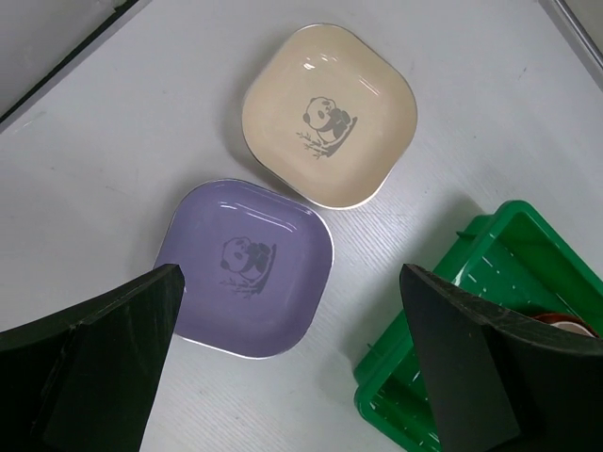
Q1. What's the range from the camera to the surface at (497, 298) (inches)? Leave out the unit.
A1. 15.9

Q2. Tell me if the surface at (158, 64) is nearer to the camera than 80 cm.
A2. yes

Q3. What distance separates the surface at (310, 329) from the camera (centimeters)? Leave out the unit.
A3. 36.6

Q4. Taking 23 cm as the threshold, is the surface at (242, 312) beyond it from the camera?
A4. yes

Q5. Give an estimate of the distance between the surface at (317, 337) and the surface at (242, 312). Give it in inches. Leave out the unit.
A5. 3.1

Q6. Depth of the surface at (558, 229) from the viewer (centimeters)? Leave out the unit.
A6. 41.7

